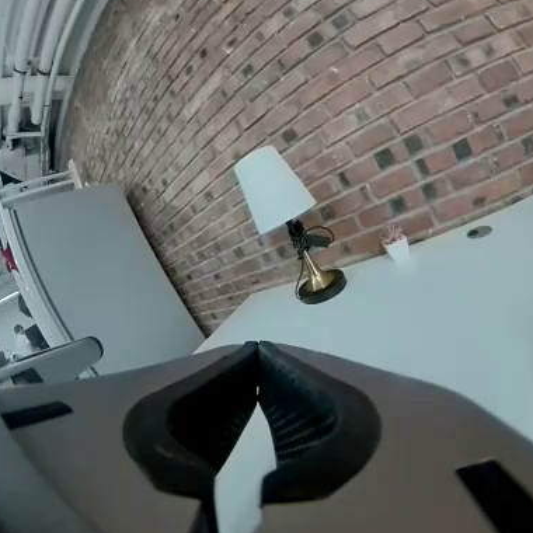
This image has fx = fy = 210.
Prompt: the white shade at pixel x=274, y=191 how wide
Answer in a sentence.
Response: The span of the white shade at pixel x=274, y=191 from edge to edge is 119 millimeters.

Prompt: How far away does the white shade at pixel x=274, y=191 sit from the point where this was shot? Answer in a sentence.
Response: The depth of the white shade at pixel x=274, y=191 is 449 millimeters.

